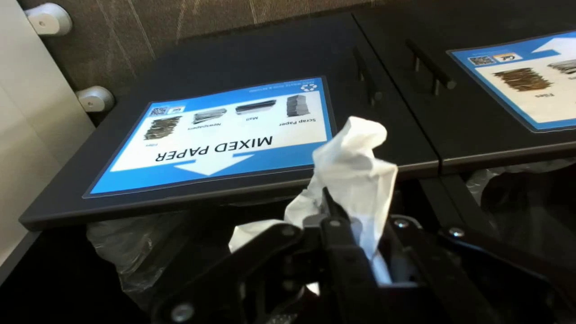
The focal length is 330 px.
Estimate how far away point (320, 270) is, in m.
0.12
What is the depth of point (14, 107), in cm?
77.9
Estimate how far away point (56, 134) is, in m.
0.89
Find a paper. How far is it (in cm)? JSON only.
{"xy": [365, 201], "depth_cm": 14.5}
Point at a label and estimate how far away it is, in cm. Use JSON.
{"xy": [245, 132], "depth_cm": 41.4}
